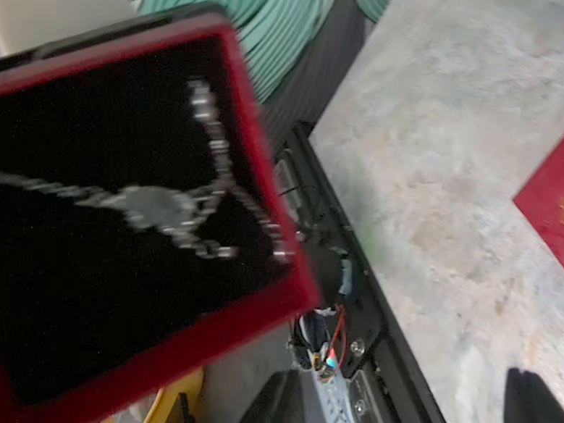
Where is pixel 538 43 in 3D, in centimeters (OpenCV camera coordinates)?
(23.9, -14.5, 40.3)

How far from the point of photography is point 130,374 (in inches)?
5.93

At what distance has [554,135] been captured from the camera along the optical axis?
36.8 cm

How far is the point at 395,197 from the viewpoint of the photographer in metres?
0.528

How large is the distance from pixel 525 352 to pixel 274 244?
28.9 centimetres

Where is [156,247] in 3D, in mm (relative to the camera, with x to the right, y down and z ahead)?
(-31, 7, 142)

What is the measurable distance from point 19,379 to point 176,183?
59mm

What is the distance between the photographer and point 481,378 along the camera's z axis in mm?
382

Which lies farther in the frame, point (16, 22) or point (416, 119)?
point (416, 119)

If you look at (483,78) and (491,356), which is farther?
(483,78)

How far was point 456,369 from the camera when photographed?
40.5cm

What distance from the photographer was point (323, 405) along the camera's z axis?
538 millimetres

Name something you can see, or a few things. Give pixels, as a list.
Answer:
- silver necklace (151, 204)

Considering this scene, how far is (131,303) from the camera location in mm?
147

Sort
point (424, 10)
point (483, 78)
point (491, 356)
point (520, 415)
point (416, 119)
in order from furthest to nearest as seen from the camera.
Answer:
point (424, 10) > point (416, 119) > point (483, 78) > point (491, 356) > point (520, 415)

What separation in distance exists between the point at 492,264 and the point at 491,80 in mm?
171

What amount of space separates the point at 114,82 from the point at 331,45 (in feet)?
2.163

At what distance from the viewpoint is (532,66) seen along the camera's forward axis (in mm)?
403
